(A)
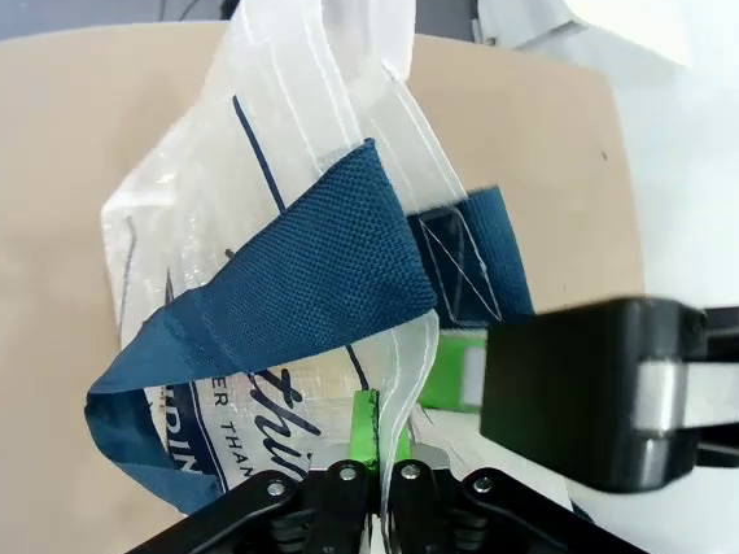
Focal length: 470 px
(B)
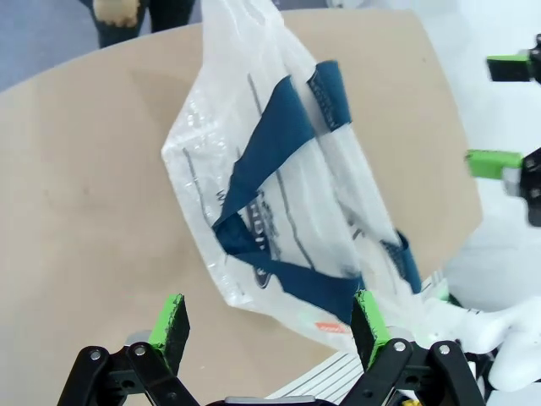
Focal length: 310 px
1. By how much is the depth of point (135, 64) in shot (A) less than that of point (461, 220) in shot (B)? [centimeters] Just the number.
38.0
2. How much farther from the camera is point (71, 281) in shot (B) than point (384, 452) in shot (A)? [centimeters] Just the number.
21.2
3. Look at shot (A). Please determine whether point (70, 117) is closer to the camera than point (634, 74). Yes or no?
Yes.
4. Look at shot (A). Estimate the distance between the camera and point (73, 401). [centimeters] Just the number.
29.1
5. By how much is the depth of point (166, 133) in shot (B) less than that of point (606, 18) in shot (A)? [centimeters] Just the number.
29.8
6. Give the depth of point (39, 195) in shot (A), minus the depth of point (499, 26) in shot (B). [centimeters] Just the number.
-36.0
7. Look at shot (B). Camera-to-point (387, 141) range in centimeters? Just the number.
58.2
